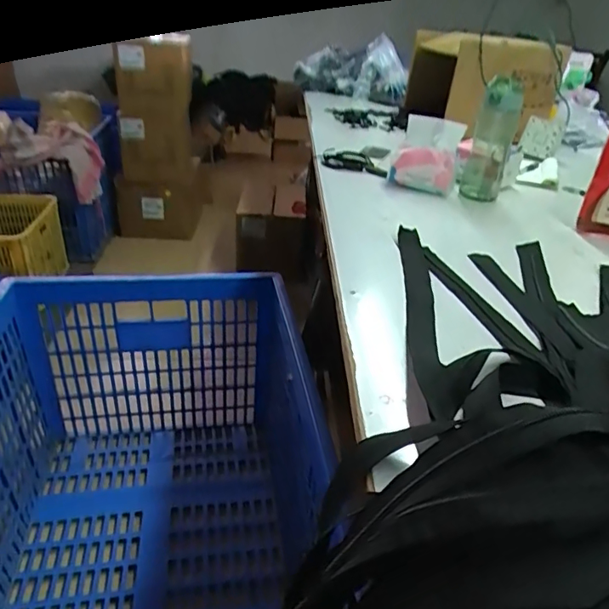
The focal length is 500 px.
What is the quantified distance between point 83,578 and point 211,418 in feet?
1.596

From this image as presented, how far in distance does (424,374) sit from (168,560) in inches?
36.09

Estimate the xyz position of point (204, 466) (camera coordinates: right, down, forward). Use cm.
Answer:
(-26.6, 43.1, 132.3)

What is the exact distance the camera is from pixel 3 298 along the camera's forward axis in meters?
1.046

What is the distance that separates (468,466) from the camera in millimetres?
266

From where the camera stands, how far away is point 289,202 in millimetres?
2285

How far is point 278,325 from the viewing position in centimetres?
129.8

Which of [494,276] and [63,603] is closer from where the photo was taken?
[494,276]

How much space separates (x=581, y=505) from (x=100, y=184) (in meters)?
1.924

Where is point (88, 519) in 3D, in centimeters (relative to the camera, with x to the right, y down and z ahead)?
(-50.5, 50.1, 116.3)

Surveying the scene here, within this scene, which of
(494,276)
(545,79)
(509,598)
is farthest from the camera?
(545,79)

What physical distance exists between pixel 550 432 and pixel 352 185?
82.5 cm

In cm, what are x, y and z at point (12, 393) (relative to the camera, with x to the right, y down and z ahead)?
(-64.2, 19.5, 109.4)

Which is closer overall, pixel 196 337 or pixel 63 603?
pixel 63 603

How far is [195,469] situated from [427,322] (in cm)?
96.2

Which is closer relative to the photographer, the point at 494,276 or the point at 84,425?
the point at 494,276

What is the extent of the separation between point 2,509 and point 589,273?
3.878 ft

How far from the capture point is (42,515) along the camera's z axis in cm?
114.7

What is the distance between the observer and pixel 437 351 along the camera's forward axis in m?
0.507

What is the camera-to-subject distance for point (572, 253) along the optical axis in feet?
2.505

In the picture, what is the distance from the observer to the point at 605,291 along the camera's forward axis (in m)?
0.666

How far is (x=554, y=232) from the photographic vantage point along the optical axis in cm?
83.7

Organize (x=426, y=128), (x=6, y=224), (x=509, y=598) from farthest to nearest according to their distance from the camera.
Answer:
(x=6, y=224)
(x=426, y=128)
(x=509, y=598)
